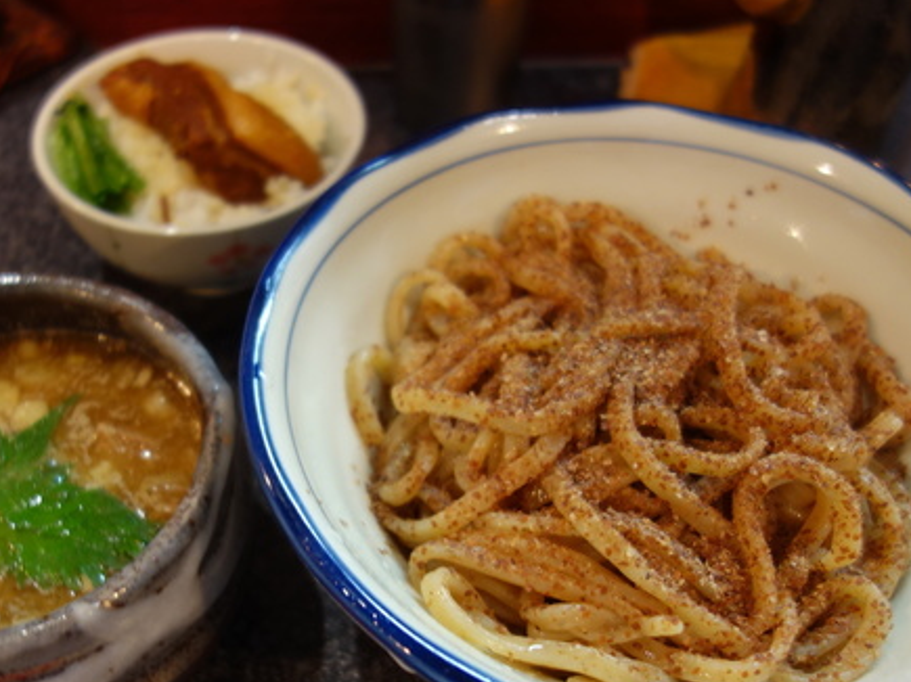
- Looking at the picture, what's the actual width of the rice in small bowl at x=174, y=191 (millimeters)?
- It's about 101 mm across.
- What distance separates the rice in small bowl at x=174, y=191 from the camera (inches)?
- 15.5 in or so.
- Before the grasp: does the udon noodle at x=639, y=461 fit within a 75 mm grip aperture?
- nope
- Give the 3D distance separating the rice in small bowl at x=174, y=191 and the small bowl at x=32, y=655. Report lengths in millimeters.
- My estimate is 192 mm.
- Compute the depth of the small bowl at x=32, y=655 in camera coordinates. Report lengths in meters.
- About 0.247 m.
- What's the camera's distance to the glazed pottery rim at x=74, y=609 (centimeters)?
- Maybe 24.9 cm.
